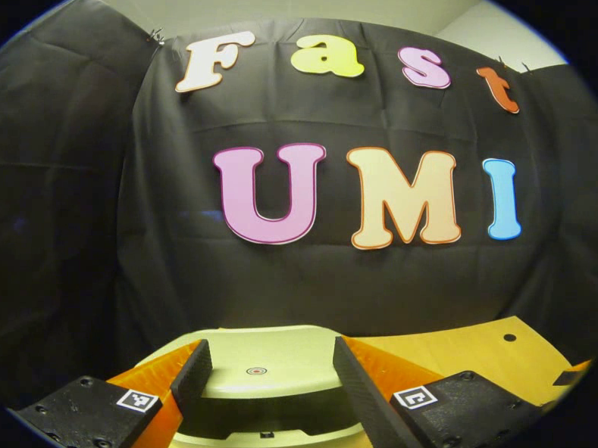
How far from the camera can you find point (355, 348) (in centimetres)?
12.8

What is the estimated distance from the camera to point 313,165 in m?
0.621

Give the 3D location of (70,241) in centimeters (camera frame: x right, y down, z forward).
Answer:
(-56.2, 4.0, 39.9)

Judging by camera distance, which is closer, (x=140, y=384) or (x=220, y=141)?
(x=140, y=384)

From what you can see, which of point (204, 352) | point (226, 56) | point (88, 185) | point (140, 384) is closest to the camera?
point (140, 384)

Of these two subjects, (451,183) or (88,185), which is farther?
(451,183)

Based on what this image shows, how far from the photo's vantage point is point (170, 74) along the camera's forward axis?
1.953ft

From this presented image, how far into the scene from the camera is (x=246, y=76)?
0.596m

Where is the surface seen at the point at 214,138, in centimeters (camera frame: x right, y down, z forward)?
(-23.7, -28.3, 62.7)

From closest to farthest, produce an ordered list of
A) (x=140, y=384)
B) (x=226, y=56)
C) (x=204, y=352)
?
(x=140, y=384)
(x=204, y=352)
(x=226, y=56)

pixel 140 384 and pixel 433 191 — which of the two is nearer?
pixel 140 384

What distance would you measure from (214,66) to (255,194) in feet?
1.708

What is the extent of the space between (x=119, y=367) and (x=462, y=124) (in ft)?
4.852

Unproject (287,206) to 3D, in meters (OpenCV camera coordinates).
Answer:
(-0.030, -0.052, 0.645)

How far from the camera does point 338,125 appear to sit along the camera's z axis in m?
0.611

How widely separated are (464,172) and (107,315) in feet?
3.992

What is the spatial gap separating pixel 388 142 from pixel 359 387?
2.177ft

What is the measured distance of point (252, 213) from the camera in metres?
0.648

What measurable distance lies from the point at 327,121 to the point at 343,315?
635mm

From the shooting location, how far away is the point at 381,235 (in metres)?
0.635

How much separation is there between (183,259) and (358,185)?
0.570 m

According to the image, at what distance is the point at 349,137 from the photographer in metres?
0.613

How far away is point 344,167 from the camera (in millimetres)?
620
